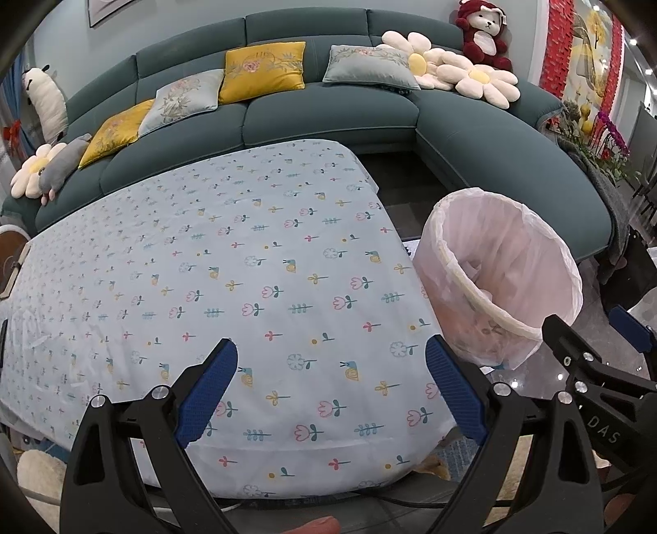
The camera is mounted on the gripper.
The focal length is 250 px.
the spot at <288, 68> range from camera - 0.89 meters
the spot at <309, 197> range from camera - 0.37 meters
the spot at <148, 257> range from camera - 0.31 meters
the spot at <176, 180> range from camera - 0.45 meters
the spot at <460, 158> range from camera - 0.66 meters
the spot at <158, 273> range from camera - 0.29 meters
